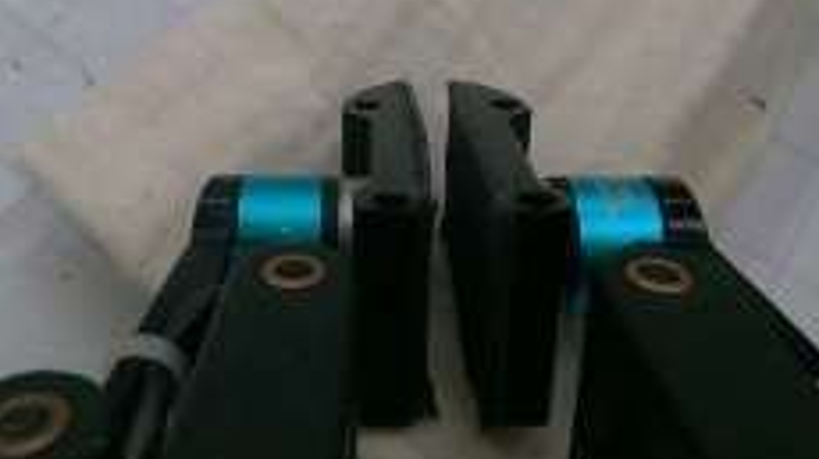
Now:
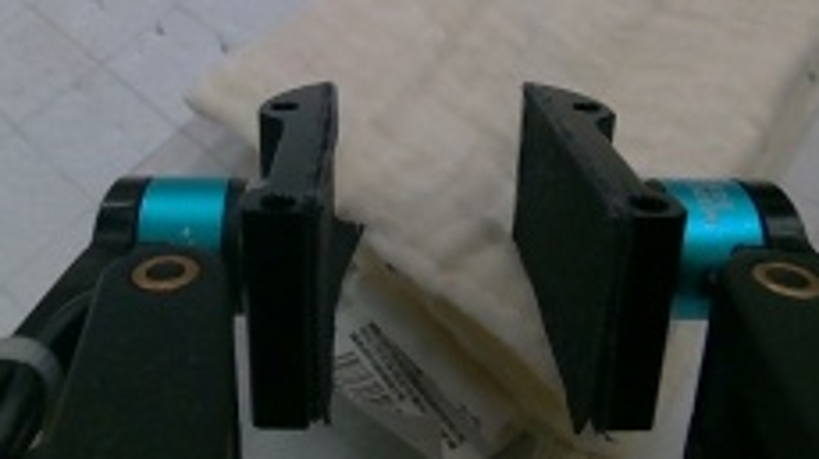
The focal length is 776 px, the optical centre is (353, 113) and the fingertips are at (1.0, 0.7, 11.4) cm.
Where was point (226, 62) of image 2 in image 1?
[64, 110]
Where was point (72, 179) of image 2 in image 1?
out of view
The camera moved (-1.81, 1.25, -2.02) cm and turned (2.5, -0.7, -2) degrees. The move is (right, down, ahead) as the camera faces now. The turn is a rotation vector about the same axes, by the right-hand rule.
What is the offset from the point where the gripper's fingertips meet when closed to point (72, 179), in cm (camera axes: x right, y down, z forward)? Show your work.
Same point in image 1: out of view, so can't triangulate
Depth ≈ 13.6 cm
Right of the camera = (x - centre x) * depth / focal length = (72 - 353) * 13.6 / 776 = -4.9 cm
Down from the camera = (y - centre y) * depth / focal length = (179 - 113) * 13.6 / 776 = 1.2 cm
Offset = (right, down, depth) - fingertips = (-4.9, 1.2, 13.6) - (1.0, 0.7, 11.4) = (-5.9, 0.5, 2.2) cm
Between the fingers? no
